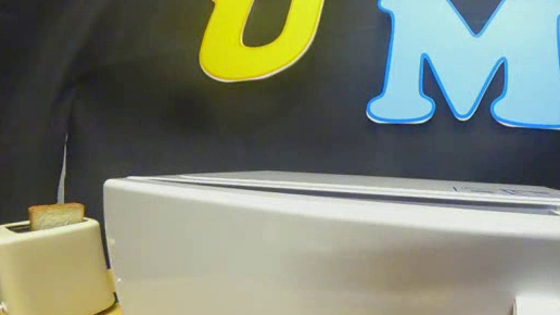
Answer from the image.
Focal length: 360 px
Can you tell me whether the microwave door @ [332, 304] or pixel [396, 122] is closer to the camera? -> The microwave door @ [332, 304]
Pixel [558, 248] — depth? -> ~91 millimetres
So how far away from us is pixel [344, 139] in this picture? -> ~552 millimetres
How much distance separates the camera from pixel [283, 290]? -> ~144 millimetres
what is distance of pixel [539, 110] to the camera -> ~422 millimetres
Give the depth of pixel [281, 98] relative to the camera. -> ~610 millimetres
